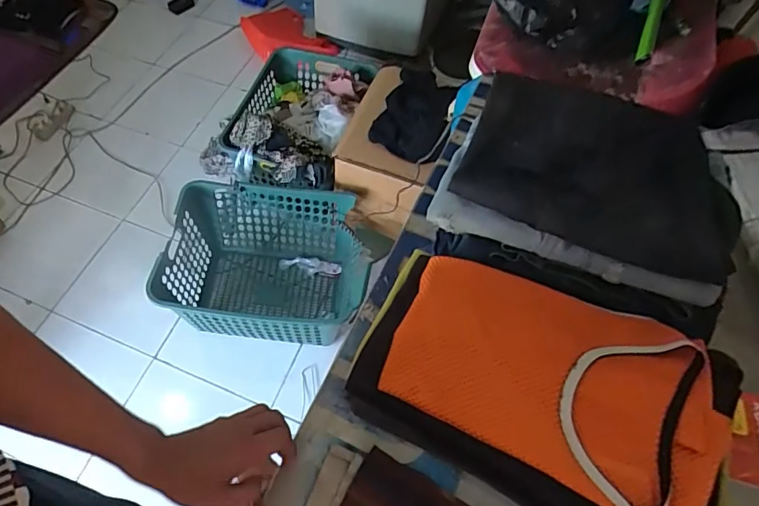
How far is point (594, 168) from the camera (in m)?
0.486
